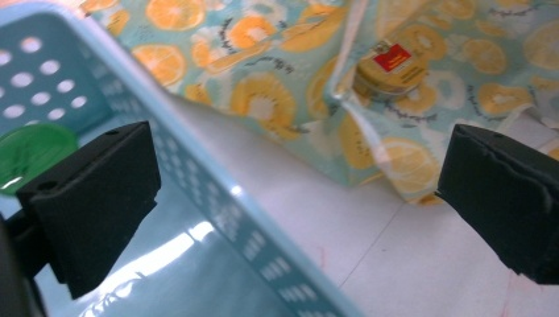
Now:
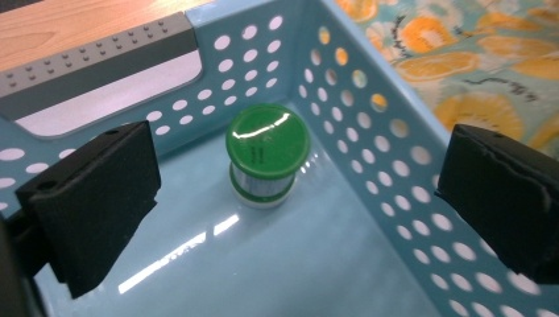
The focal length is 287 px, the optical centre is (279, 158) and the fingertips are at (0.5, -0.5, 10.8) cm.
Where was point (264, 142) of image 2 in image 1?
[30, 162]
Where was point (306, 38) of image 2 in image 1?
[80, 56]
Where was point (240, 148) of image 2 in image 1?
[1, 171]
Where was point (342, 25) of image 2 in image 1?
[89, 45]
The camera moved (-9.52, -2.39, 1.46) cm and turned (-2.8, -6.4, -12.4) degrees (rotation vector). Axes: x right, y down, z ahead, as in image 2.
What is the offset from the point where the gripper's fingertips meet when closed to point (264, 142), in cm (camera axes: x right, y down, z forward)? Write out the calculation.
Match in image 1: (30, 162)
Lens distortion: small
Without the rotation = (30, 162) rotated by (2.8, 6.4, 12.4) degrees = (86, 102)
Parallax in x = 86 - 264 = -178 px
Pixels from centre = 86 - 279 = -193 px
Depth = (focal length × move right - pixels from centre × move ahead) / parallax = (287 × (-9.52) - (-193) × 1.46) / (-178) = (-2732.24 - (-281.78)) / (-178) = -2450.46 / (-178) = 13.8 cm
Right of the camera = (x - centre x) × depth / focal length = (264 - 279) × 13.8 / 287 = -0.7 cm
Down from the camera = (y - centre y) × depth / focal length = (142 - 158) × 13.8 / 287 = -0.8 cm
From the fingertips = (right, down, depth) - fingertips = (-0.7, -0.8, 13.8) - (0.5, -0.5, 10.8) = (-1.2, -0.3, 3.0) cm
Between the fingers? no
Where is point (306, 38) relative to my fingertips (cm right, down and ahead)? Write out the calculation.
Match in image 1: (80, 56)
Lens distortion: small
Without the rotation = (80, 56) rotated by (2.8, 6.4, 12.4) degrees = (147, 11)
Parallax in x = 147 - 306 = -159 px
Pixels from centre = 147 - 279 = -132 px
Depth = (focal length × move right - pixels from centre × move ahead) / parallax = (287 × (-9.52) - (-132) × 1.46) / (-159) = (-2732.24 - (-192.72)) / (-159) = -2539.52 / (-159) = 16.0 cm
Right of the camera = (x - centre x) × depth / focal length = (306 - 279) × 16.0 / 287 = 1.5 cm
Down from the camera = (y - centre y) × depth / focal length = (38 - 158) × 16.0 / 287 = -6.7 cm
From the fingertips = (right, down, depth) - fingertips = (1.5, -6.7, 16.0) - (0.5, -0.5, 10.8) = (1.0, -6.2, 5.2) cm
Between the fingers? no
